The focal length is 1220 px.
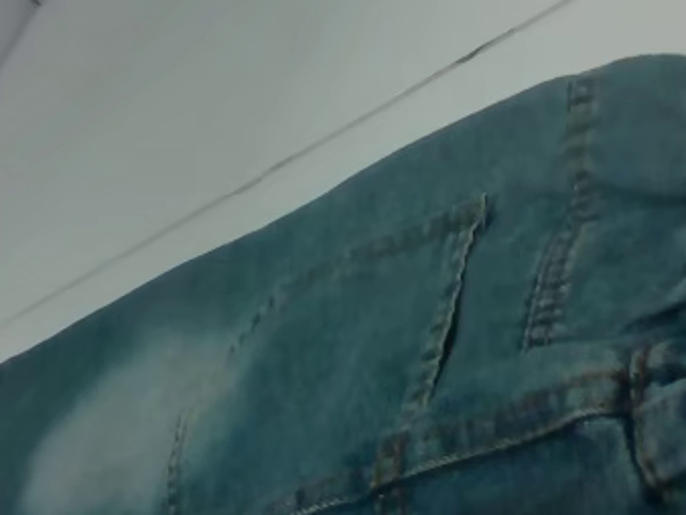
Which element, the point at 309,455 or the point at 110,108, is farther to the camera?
the point at 110,108

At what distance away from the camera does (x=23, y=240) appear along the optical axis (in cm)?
79.3

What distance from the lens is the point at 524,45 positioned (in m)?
0.47

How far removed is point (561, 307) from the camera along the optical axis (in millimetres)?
308

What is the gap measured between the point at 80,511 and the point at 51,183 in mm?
412

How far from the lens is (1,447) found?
56.7 centimetres

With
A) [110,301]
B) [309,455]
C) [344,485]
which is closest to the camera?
[344,485]

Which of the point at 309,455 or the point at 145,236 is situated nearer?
the point at 309,455

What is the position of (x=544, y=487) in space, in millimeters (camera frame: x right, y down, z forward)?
(43, 49, 263)

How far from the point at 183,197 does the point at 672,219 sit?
0.36 meters

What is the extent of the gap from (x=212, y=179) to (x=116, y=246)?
0.246 feet

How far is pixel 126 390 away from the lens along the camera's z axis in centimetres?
49.6

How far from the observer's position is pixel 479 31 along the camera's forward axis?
1.652ft

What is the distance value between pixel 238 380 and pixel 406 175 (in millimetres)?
91

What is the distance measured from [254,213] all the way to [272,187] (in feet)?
0.05

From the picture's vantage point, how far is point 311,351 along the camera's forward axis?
39.4 cm

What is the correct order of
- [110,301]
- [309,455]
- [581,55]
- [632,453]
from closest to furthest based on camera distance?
1. [632,453]
2. [309,455]
3. [581,55]
4. [110,301]

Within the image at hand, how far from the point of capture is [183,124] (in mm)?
705

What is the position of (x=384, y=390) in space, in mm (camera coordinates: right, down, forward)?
(12, 38, 348)

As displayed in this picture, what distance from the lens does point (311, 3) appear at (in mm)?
682

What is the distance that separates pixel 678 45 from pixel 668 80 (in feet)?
0.21

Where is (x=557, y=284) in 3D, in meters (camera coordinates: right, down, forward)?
(0.054, 0.007, 0.315)

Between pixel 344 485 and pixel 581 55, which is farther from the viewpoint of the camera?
pixel 581 55
